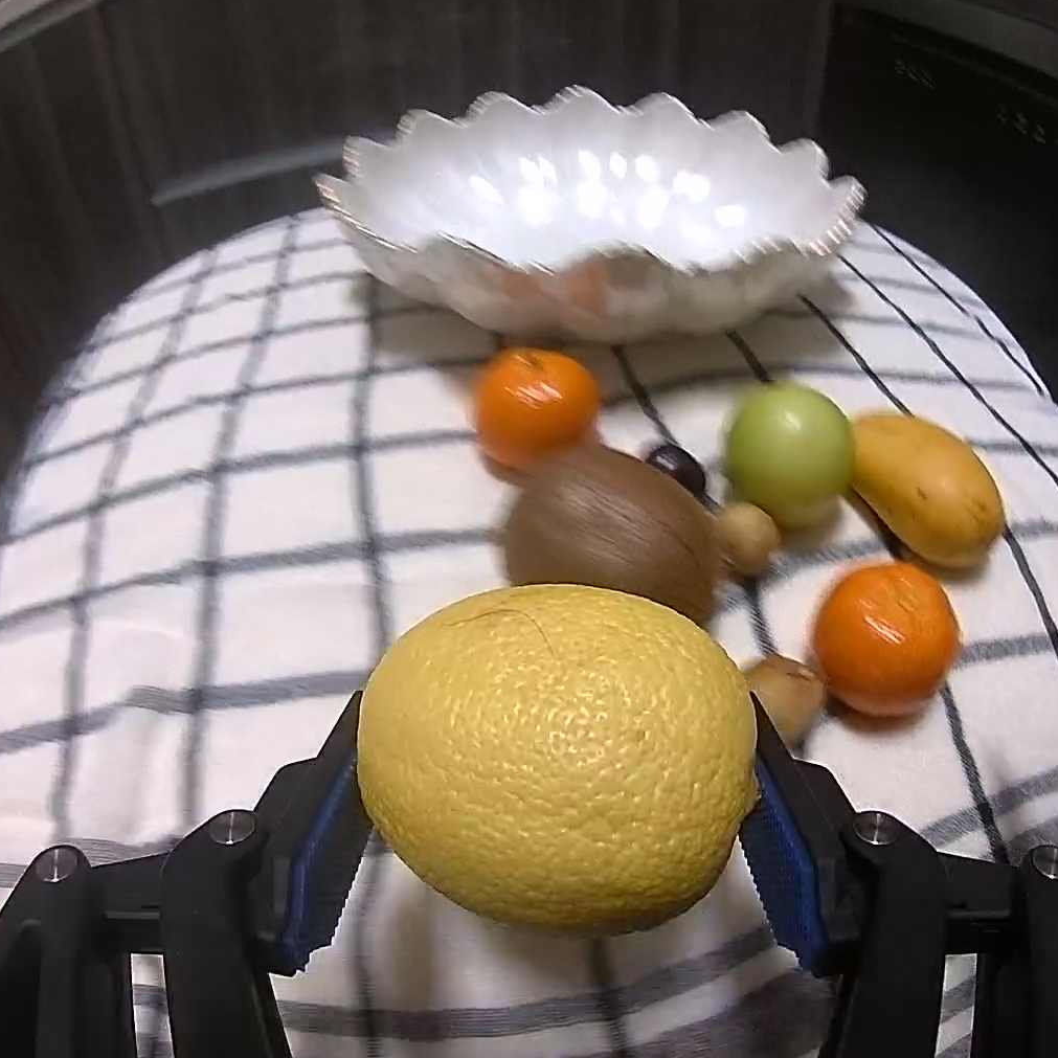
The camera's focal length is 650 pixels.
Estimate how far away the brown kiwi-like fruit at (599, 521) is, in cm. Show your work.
True size ≈ 5.9 cm
Opposite edges: (510, 502), (723, 548)
Size in pixels = √((723 - 510)² + (548 - 502)²) = 218 px
Distance from the camera = focal length × true size / size in pixels = 650 × 5.9 / 218 = 17.6 cm
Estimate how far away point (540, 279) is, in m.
0.226
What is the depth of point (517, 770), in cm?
7.2
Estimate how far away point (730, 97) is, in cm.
76.2
